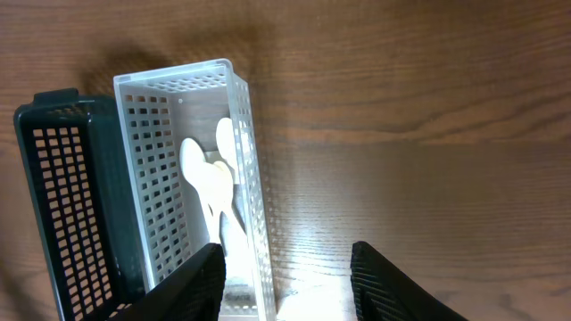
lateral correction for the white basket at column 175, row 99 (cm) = 13.8 to the left
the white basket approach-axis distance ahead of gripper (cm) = 29.1
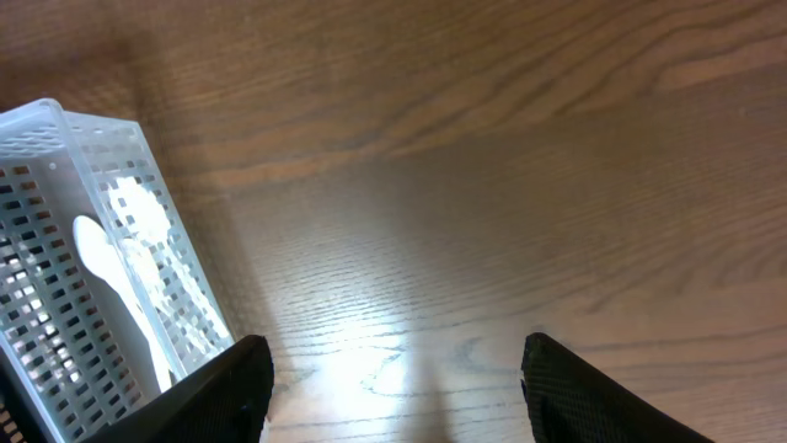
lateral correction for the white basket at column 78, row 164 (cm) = 20.5 to the left
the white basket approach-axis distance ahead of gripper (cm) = 17.7
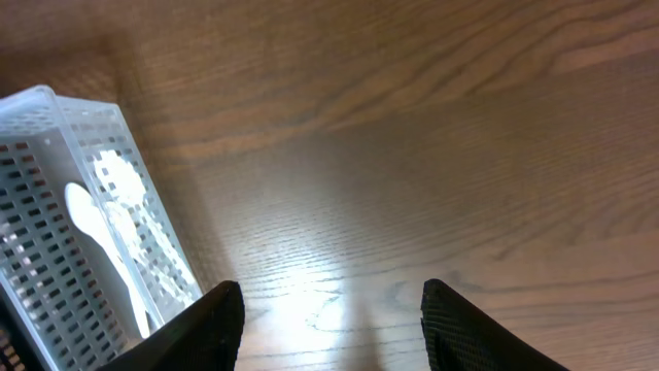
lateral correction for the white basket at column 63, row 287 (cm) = 27.0 to the left
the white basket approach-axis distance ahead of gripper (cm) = 19.0
